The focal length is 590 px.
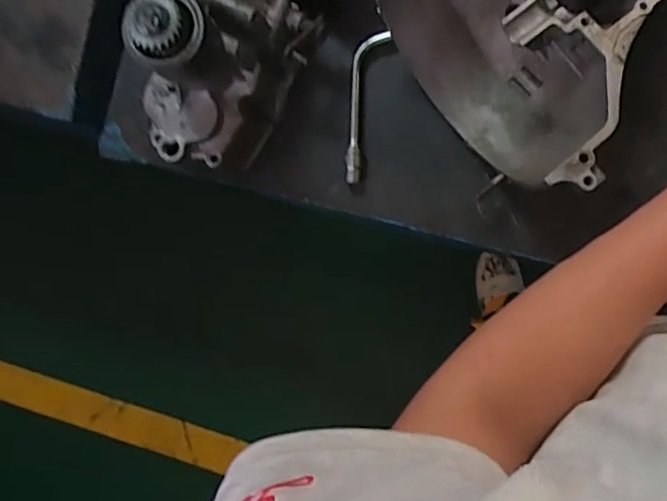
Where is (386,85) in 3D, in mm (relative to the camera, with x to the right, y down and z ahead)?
(63, -192, 674)

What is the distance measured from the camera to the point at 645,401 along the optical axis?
28.5cm

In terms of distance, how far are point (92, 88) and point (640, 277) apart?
26.97 inches

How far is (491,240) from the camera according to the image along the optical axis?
2.169 feet

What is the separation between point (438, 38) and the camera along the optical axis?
2.094 ft

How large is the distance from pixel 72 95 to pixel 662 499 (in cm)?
73.8

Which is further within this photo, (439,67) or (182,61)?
(439,67)

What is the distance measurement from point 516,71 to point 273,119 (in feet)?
0.93

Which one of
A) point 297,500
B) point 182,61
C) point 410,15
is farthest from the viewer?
point 410,15

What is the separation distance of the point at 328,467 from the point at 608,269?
204mm

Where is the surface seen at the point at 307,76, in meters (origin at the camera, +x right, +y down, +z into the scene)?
(-0.028, -0.202, 0.687)

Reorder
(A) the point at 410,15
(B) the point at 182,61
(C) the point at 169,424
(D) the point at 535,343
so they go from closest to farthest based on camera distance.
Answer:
(D) the point at 535,343 → (B) the point at 182,61 → (A) the point at 410,15 → (C) the point at 169,424

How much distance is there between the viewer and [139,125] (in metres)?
0.73

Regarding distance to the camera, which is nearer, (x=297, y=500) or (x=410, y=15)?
(x=297, y=500)

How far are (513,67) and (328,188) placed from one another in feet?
0.83

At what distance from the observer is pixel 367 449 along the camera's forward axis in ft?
0.93

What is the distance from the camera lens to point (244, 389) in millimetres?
1492

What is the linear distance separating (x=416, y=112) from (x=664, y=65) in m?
0.28

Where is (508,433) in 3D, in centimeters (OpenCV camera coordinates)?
(9.9, 10.3, 32.4)

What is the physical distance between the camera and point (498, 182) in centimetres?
61.1

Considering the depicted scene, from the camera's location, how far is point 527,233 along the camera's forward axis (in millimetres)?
634

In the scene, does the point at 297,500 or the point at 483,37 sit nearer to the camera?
the point at 297,500

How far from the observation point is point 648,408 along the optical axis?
280mm
